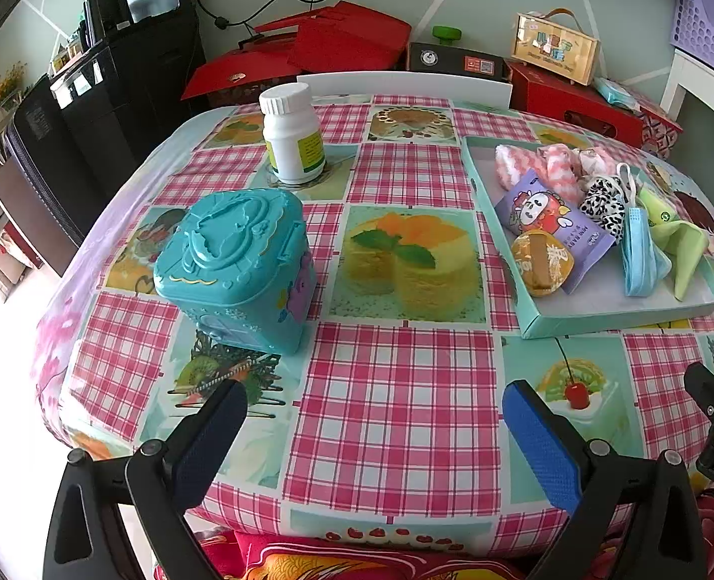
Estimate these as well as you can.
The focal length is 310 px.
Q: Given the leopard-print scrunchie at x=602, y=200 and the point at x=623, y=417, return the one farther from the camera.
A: the leopard-print scrunchie at x=602, y=200
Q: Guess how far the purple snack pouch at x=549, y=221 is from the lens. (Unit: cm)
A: 21.1 centimeters
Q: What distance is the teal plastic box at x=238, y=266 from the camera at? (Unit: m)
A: 0.138 meters
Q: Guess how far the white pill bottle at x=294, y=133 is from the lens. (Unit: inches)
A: 10.3 inches
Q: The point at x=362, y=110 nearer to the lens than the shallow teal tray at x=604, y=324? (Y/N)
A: N
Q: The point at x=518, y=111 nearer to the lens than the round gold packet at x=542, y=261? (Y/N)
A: N
